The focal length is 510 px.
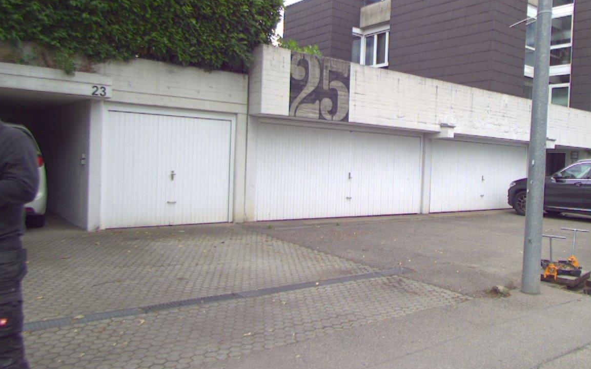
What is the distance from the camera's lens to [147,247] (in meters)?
7.58

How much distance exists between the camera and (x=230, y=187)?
1045 cm

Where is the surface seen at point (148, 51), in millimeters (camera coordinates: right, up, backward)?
(-2618, 2308, -9390)

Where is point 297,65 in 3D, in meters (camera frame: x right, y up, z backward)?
(0.05, 2.35, -10.45)

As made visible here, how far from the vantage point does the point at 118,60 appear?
8997 mm

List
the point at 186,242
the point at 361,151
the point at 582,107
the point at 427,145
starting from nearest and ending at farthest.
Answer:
the point at 186,242, the point at 361,151, the point at 427,145, the point at 582,107

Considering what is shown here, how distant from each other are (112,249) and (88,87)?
260 cm

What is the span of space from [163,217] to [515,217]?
8756 millimetres

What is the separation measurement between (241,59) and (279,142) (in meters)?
1.84

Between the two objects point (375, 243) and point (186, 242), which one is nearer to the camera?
point (186, 242)

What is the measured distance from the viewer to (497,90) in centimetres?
1443

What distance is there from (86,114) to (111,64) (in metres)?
0.91

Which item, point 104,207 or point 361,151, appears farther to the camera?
point 361,151

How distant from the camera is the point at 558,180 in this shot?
43.6ft

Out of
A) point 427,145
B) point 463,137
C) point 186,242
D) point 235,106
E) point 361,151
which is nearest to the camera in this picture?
point 186,242

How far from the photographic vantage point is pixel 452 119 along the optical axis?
43.8ft

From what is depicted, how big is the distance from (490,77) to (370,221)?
979cm

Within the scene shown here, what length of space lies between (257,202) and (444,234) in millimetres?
3883

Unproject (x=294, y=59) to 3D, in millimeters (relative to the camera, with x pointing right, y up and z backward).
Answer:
(-10, 2467, -10398)

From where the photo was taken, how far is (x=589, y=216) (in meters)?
13.9

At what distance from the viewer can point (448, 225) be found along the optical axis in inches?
431

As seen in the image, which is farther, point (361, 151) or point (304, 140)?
point (361, 151)

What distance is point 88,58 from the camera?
8.69 metres
